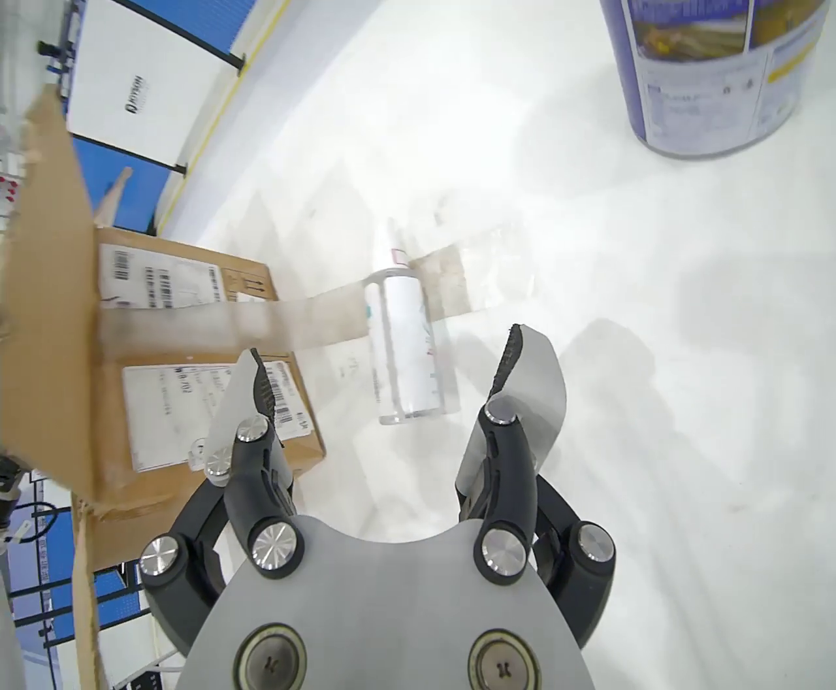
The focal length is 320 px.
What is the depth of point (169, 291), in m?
0.281
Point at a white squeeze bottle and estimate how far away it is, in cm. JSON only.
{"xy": [407, 391], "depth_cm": 18.1}
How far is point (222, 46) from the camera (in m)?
2.207
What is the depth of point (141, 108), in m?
2.538
